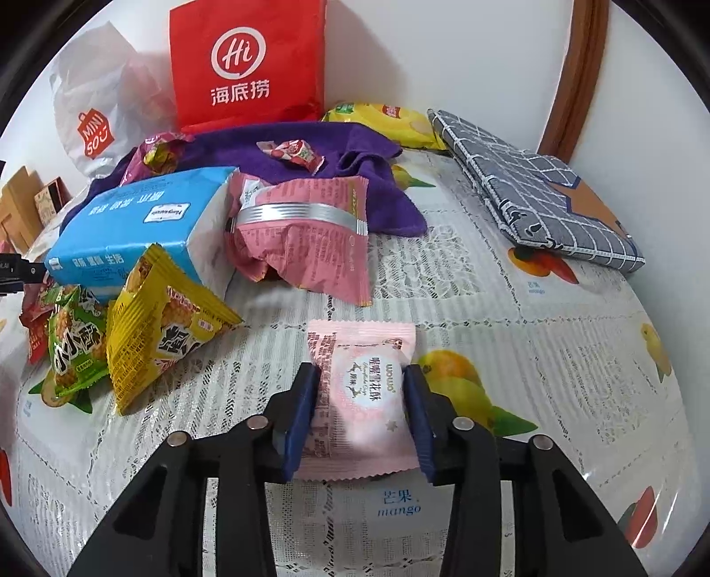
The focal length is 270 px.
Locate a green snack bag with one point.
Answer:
[75,342]

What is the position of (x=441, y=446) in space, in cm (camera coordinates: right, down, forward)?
(2.2, 4.0, 6.6)

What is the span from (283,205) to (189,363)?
9.7 centimetres

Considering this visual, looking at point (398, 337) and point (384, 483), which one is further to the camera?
point (398, 337)

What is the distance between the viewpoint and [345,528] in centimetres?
7.9

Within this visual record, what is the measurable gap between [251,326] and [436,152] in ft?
1.191

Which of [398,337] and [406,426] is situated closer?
[406,426]

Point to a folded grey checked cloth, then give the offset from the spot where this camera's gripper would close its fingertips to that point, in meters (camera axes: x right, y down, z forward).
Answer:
(542, 191), offset (0.230, -0.177, 0.143)

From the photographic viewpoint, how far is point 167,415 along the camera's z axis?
101mm

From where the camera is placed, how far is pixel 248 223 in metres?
0.132

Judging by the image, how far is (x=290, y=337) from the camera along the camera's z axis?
0.140 metres

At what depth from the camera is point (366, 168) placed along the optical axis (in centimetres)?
20.5

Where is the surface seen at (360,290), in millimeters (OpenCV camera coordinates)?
(0, -7, 156)

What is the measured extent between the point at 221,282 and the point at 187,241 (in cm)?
4.1

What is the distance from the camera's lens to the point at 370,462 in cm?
9.1

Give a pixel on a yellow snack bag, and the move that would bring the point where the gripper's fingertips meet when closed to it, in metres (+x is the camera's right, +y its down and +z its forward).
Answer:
(163,329), offset (-0.087, -0.025, -0.033)

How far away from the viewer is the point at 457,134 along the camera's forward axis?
278 mm

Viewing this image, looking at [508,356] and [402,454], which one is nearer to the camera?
[402,454]

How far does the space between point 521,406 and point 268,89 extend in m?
0.429

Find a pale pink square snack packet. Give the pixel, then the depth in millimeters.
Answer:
(364,399), 96 millimeters

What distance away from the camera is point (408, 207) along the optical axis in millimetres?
206
